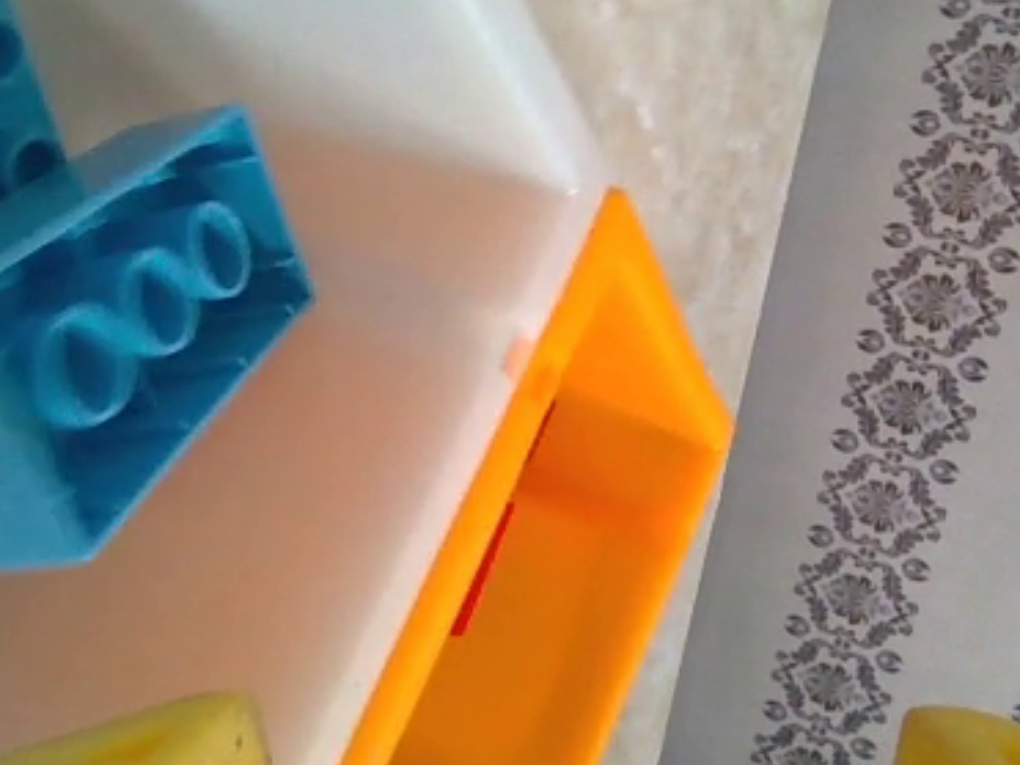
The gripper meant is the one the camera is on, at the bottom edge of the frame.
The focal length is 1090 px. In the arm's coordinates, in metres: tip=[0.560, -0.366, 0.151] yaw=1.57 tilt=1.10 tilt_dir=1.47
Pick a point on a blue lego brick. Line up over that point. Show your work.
Blue lego brick: at (39, 356)
Spot straight below the gripper: (46, 518)
Offset right in the picture ≈ 0.005 m
Offset up in the picture ≈ 0.020 m
Picture right, in the arm's axes = (cos(yaw), sin(yaw)) = (cos(1.57), sin(1.57)) = (0.001, 1.000)
Picture up, in the arm's axes = (-sin(yaw), cos(yaw)) = (-1.000, 0.001)
Move = offset right * picture right + offset up * picture up = 0.005 * (0.001, 1.000) + 0.020 * (-1.000, 0.001) = (-0.020, 0.005) m
Target = tip + move = (0.560, -0.366) + (-0.020, 0.005) = (0.540, -0.361) m
Length of the move = sqrt((-0.020)^2 + 0.005^2) = 0.021 m
Lined up already (within 0.02 m)? 0.021 >= 0.02, so no
